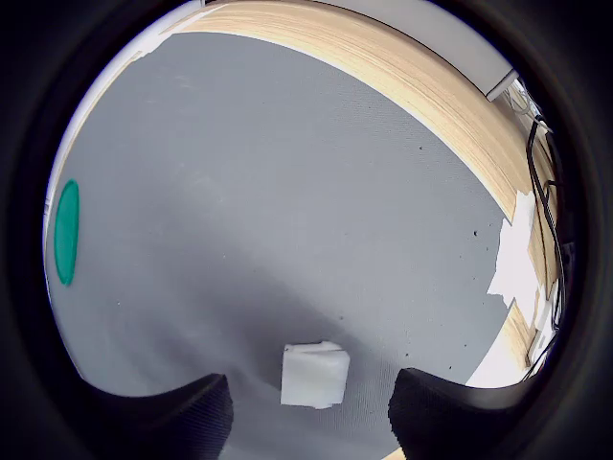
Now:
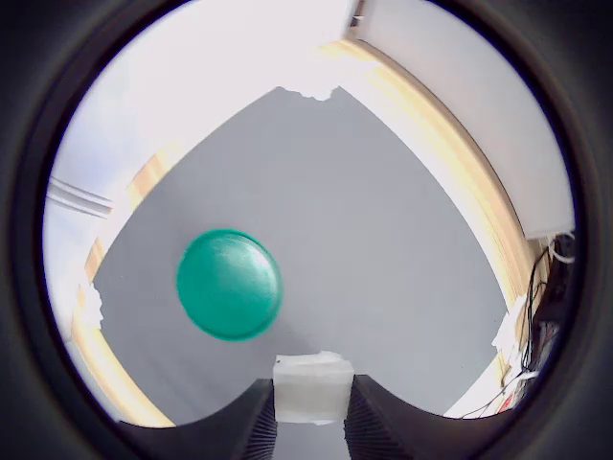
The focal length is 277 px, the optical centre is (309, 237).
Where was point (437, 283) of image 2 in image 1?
[246, 151]
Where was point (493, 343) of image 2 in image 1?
[492, 290]
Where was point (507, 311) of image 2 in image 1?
[505, 221]
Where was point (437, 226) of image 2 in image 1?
[243, 76]
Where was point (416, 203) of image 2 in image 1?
[208, 68]
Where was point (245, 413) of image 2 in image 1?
on the gripper
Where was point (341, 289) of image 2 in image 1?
[107, 203]
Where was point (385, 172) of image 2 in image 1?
[177, 63]
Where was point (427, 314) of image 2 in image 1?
[232, 219]
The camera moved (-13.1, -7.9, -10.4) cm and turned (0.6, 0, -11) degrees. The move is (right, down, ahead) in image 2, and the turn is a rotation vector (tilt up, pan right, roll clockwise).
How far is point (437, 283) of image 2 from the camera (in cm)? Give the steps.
Match in image 1: (246, 151)
Lens distortion: too large to triangulate
Estimated depth ≈ 21.0 cm
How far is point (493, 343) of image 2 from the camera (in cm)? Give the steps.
Match in image 1: (492, 290)
Lens distortion: too large to triangulate
Estimated depth ≈ 20.6 cm
